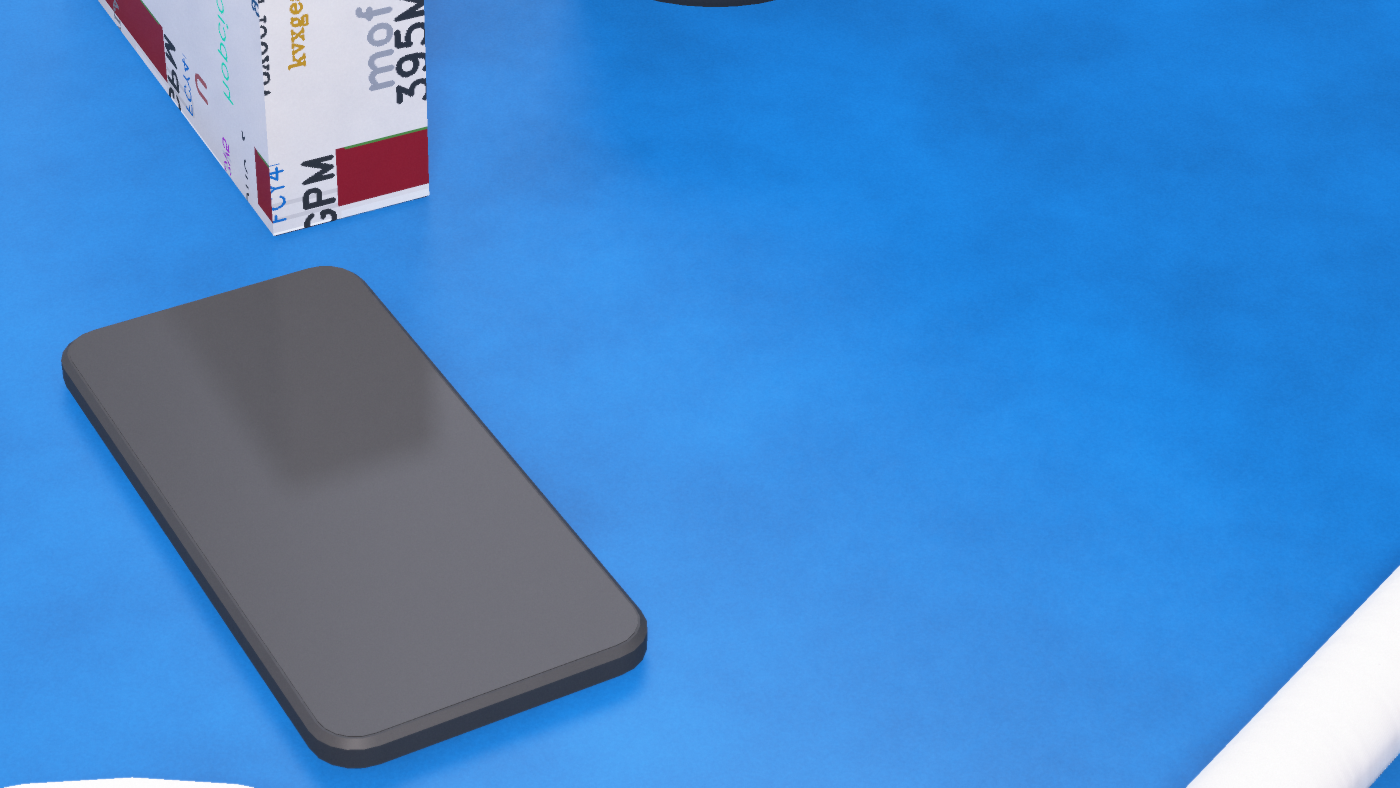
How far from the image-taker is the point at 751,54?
0.794 metres

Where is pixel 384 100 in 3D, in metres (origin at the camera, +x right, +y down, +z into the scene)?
(-0.076, -0.071, 0.710)

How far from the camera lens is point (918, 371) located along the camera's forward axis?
2.236ft

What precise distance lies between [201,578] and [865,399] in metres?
0.160

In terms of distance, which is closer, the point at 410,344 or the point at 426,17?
the point at 410,344

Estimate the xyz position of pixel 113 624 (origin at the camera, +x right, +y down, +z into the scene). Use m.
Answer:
(-0.121, 0.047, 0.603)

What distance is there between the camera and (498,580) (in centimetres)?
60.5

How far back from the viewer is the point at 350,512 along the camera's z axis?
0.621 meters

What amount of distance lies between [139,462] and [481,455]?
7.4cm

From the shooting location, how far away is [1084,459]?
657 mm

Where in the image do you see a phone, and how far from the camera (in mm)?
(351,515), 620 mm

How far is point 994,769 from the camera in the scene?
1.894ft

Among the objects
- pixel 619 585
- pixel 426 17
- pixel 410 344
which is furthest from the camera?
pixel 426 17

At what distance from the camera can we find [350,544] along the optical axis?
2.010 feet

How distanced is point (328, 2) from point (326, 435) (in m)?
0.110

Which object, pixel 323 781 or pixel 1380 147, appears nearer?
pixel 323 781

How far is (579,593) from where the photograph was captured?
603mm

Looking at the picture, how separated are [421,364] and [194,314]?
0.185 feet
